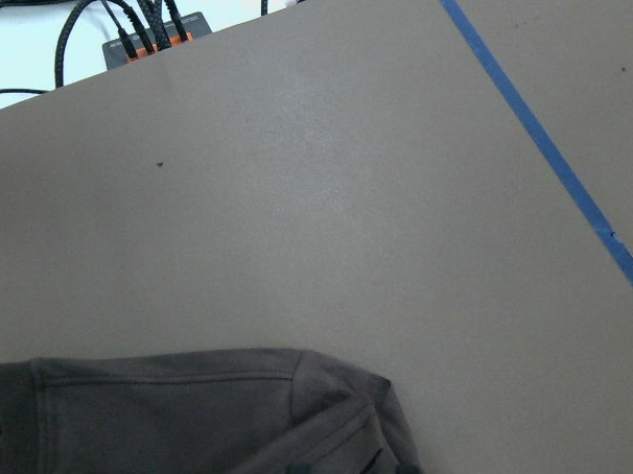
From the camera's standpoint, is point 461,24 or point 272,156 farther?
point 461,24

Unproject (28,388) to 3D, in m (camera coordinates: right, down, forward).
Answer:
(-0.145, 0.077, 0.243)

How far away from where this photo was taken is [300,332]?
25.4cm

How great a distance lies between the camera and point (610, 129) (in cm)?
29.6

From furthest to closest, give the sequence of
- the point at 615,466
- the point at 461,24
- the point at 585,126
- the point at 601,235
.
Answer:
the point at 461,24 → the point at 585,126 → the point at 601,235 → the point at 615,466

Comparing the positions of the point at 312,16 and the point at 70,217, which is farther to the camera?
the point at 312,16

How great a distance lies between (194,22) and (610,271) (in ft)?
1.152

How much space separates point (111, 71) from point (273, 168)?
12.8cm

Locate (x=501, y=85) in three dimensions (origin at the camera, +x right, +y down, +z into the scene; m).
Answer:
(0.118, -0.097, 0.307)

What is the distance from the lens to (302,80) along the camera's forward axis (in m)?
0.308

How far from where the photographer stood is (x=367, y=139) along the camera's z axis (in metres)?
0.294

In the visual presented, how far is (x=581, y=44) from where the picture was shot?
319 mm

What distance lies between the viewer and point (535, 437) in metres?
0.237

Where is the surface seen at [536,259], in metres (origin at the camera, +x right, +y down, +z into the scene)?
(0.121, 0.012, 0.268)

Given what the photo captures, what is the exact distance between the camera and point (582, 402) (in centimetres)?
24.2

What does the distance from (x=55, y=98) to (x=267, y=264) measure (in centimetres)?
17.6

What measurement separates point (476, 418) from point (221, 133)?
0.213 meters

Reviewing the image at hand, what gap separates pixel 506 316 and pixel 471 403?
0.049 m

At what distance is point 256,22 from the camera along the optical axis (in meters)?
0.324

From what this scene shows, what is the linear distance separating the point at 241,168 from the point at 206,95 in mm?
58

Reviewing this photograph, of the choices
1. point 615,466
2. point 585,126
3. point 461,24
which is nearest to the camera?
point 615,466

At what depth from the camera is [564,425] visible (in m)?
0.238

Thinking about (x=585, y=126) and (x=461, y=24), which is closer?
(x=585, y=126)
